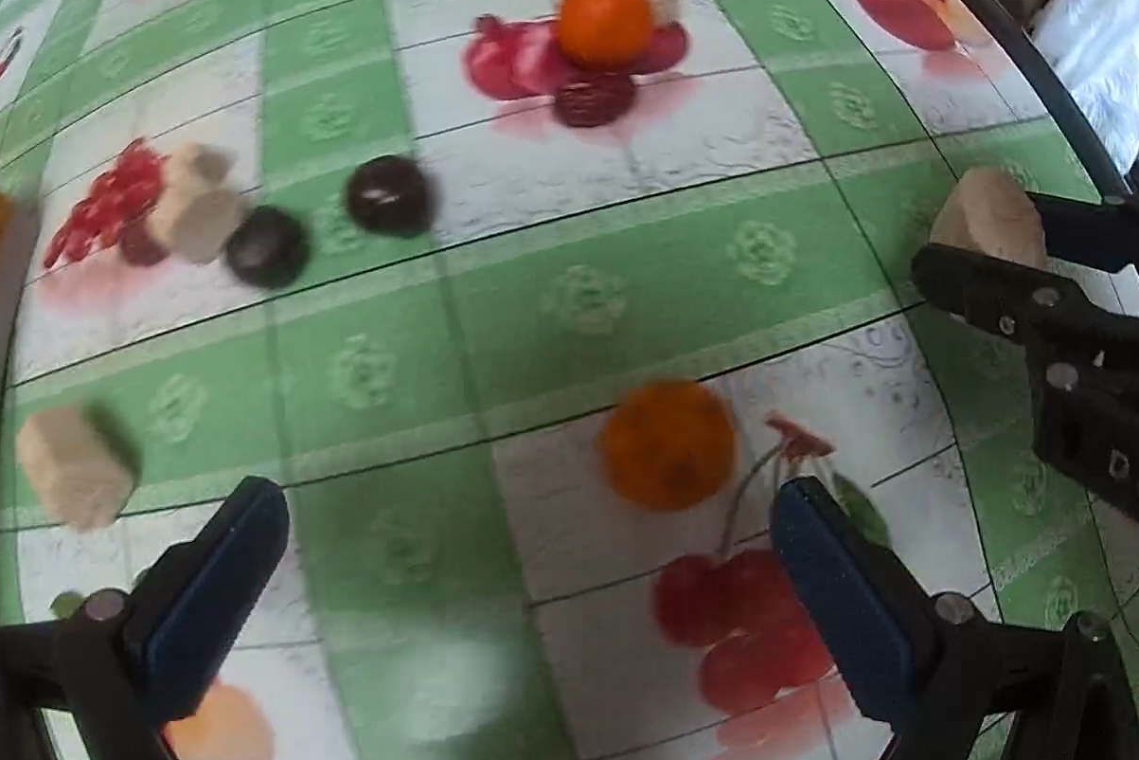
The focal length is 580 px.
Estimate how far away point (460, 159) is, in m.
0.19
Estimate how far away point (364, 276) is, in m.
0.17
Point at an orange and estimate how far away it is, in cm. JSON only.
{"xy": [667, 443], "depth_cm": 12.2}
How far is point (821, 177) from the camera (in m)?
0.18
